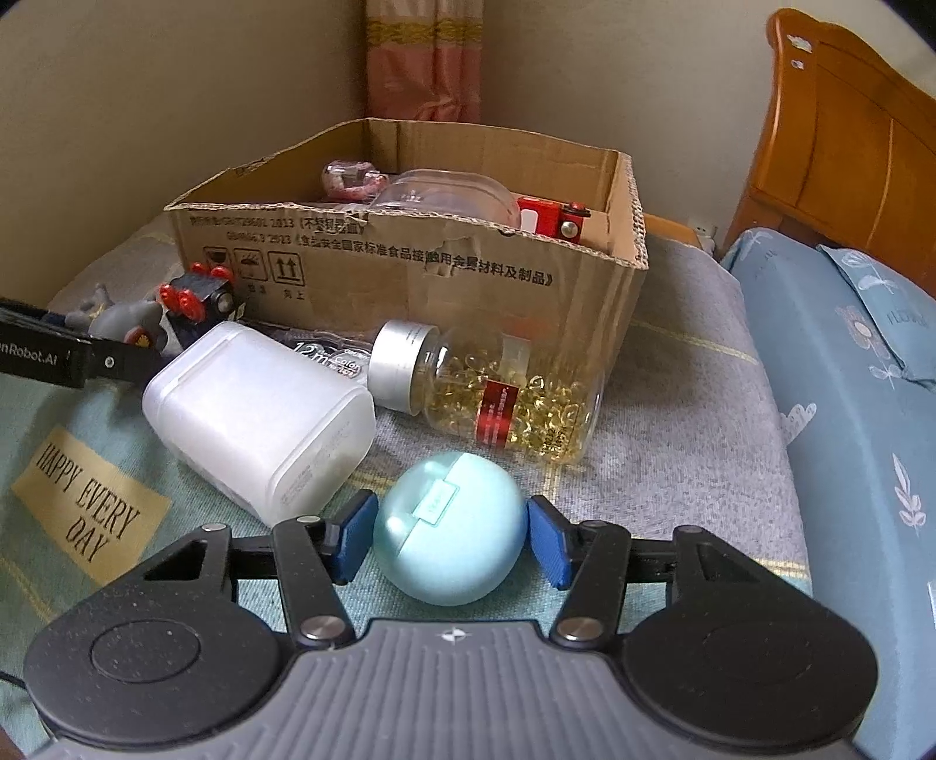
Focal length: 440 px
**If this picture were projected onto a screen, which side would the white plastic container seen at (257, 415) be on for the audience in front: left or right?**
Left.

**To centre the white plastic container seen at (257, 415) in a zoomed-in view, which direction should the image itself be dragged, right or left?**
Right.

